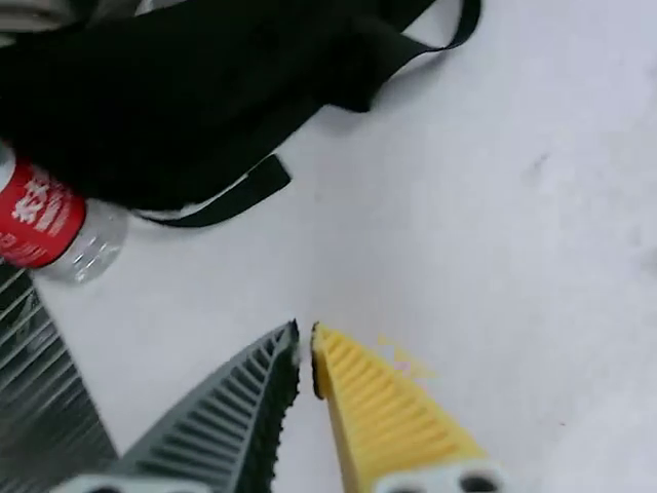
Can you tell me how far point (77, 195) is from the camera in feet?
0.943

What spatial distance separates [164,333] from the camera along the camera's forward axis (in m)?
0.265

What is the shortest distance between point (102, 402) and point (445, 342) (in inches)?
7.41

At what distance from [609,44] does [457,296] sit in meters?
0.173

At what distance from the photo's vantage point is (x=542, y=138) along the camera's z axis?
248 mm

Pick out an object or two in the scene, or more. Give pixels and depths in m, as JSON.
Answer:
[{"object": "red-labelled drink bottle", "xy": [45, 230], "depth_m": 0.269}, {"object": "black bag", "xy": [194, 92], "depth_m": 0.228}]

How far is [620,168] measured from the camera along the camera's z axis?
8.96 inches

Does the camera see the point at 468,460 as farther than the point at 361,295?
No

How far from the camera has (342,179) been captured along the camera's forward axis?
0.906 feet

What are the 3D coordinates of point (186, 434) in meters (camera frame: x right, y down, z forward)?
(-0.027, 0.036, 0.089)

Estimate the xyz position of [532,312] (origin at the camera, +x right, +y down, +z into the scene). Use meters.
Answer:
(0.092, 0.029, 0.210)

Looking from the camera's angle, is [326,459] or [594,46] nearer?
[326,459]

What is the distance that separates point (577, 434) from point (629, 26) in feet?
0.751

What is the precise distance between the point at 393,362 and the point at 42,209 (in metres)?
0.214

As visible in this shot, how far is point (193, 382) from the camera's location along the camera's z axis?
24.5cm

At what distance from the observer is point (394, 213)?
255 mm

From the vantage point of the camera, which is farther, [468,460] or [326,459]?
[326,459]

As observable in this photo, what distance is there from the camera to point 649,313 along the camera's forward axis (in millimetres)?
196
